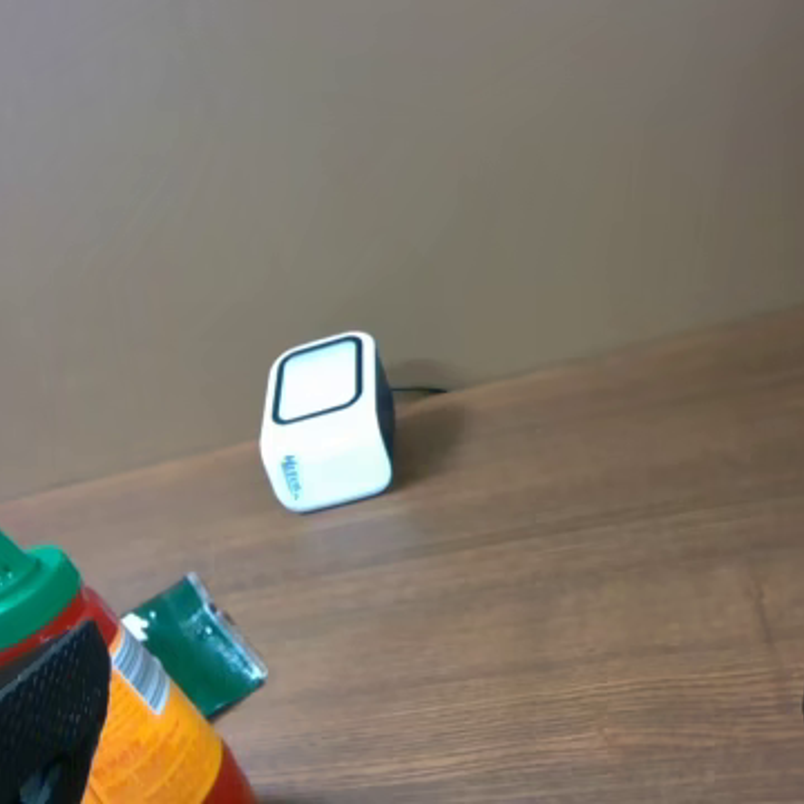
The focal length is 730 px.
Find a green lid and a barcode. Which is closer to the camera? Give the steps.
Green lid: pixel (21, 584), depth ~ 21.6 cm
Barcode: pixel (135, 662), depth ~ 24.2 cm
Compare the depths: 21.6 < 24.2
Closer to the camera: green lid
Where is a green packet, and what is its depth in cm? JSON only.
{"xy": [179, 624], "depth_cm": 43.9}
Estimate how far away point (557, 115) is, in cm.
53.1
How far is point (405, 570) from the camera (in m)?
0.434
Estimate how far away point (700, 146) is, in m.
0.533
